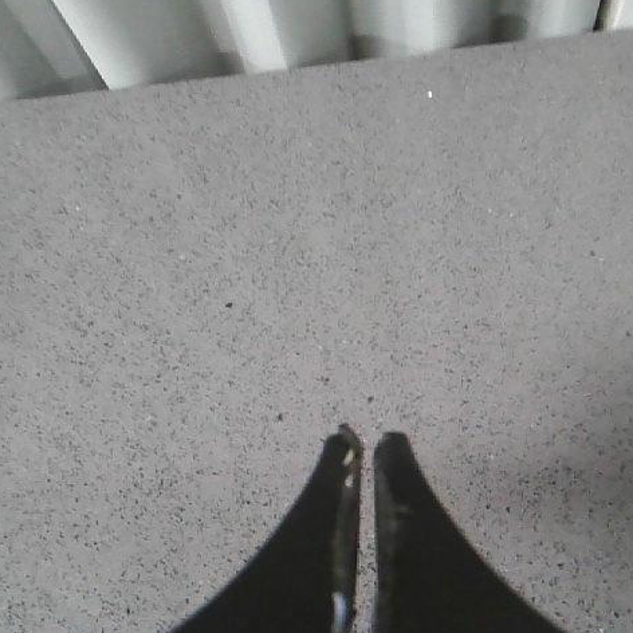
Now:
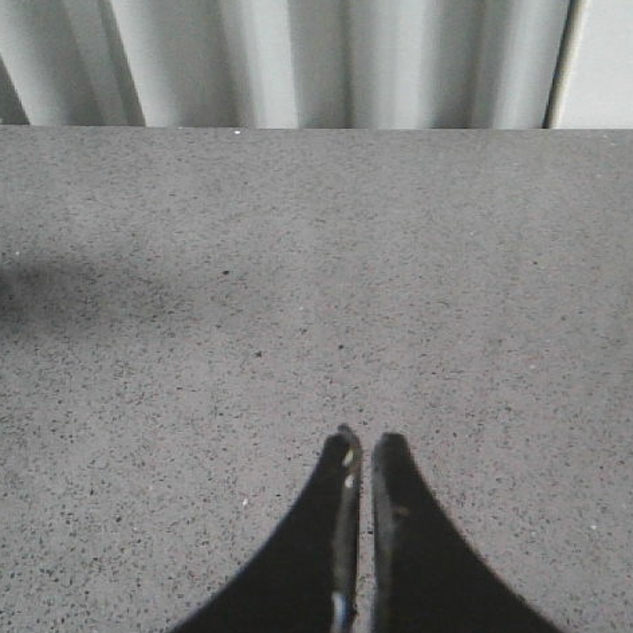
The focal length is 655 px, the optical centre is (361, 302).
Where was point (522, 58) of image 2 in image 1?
out of view
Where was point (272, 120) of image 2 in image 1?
[256, 62]
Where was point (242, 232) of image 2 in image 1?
[240, 242]
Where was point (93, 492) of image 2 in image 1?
[128, 612]
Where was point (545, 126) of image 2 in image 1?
[598, 27]
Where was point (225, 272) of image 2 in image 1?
[229, 303]
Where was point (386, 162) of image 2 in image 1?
[401, 113]
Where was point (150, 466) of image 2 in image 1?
[182, 574]
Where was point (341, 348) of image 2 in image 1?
[371, 399]
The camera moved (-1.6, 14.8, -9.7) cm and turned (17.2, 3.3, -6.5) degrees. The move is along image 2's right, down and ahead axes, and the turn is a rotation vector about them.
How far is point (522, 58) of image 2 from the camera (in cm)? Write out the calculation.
Match in image 1: out of view, so can't triangulate
Depth ≈ 62.5 cm
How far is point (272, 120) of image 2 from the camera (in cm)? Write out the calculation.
Match in image 1: (256, 62)
Lens distortion: small
With the camera's turn undone = (256, 62) rotated by (-17.2, -3.3, 6.5) degrees = (240, 255)
Shift in y = 255 - 120 = 135 px
Pixels from centre = 255 - 302 = -47 px
Depth = (focal length * move down - pixels from centre * move ahead) / shift = (655 * 14.8 - (-47) * (-9.7)) / 135 = (9694 - 455.9) / 135 = 9238.1 / 135 = 68.4 cm
